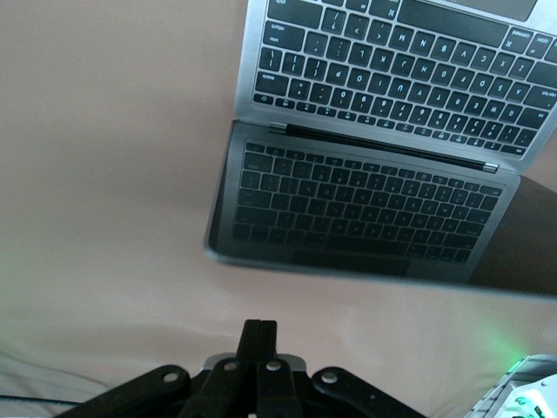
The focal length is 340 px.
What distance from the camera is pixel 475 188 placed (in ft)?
0.937

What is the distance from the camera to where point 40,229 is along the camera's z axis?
345mm

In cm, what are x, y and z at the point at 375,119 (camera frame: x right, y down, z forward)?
(8.5, -8.4, 30.3)

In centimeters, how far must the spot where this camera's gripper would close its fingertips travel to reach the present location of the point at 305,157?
14.5

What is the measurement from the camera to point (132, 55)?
0.266 m

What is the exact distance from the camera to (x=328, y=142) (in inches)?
12.14

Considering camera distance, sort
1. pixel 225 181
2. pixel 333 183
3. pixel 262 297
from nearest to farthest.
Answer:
pixel 225 181, pixel 333 183, pixel 262 297

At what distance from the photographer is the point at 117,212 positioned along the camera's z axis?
34.1 centimetres

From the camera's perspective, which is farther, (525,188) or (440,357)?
(440,357)

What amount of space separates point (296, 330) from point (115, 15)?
1.296 ft

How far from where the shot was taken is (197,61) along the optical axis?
10.71 inches

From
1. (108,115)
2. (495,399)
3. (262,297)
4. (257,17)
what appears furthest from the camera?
(495,399)

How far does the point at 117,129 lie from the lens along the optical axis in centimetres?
29.7

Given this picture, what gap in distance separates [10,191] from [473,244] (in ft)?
1.297

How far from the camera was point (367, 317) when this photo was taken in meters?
0.450

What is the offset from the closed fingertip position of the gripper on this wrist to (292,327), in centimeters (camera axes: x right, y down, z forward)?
(2.6, 9.1, 28.5)

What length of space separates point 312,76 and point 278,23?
47 millimetres

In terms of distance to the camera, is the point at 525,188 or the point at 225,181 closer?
the point at 225,181

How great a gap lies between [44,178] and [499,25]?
41.9 cm

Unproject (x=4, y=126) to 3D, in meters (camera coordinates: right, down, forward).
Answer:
(-0.239, -0.075, 0.289)

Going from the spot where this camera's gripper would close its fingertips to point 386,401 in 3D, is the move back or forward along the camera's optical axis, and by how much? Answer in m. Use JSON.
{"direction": "back", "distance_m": 0.067}

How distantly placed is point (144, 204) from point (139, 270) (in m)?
0.089

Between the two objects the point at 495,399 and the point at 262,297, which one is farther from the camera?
the point at 495,399

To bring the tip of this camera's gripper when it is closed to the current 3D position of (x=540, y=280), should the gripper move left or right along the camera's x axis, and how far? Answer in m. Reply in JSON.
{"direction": "right", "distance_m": 0.152}

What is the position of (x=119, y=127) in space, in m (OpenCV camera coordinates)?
(-0.143, -0.075, 0.296)

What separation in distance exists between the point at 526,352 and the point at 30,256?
70.0cm

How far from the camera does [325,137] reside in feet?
1.016
